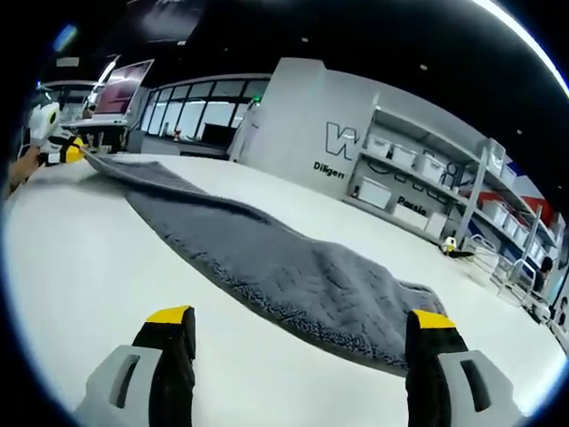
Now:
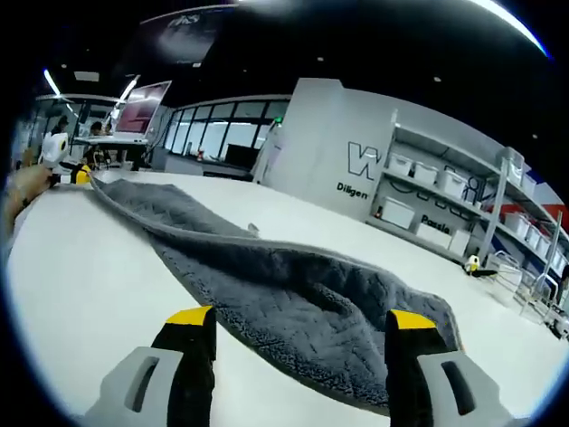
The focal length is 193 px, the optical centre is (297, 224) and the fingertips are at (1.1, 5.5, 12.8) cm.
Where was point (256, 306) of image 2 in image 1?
[271, 281]
